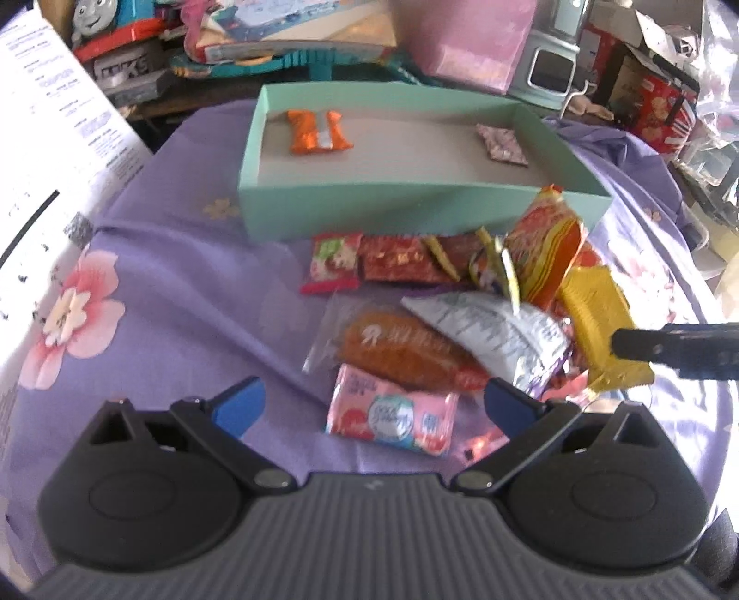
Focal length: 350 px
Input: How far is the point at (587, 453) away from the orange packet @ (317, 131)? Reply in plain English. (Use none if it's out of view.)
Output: approx 15.3 inches
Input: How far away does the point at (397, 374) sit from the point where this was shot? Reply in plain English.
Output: Looks like 8.0 inches.
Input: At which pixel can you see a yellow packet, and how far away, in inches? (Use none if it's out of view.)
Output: (596, 314), 9.0 inches
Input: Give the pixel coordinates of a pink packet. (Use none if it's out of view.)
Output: (393, 417)
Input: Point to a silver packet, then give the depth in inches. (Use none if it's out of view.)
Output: (499, 336), 7.6 inches
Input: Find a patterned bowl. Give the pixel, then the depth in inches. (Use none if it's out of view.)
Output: none
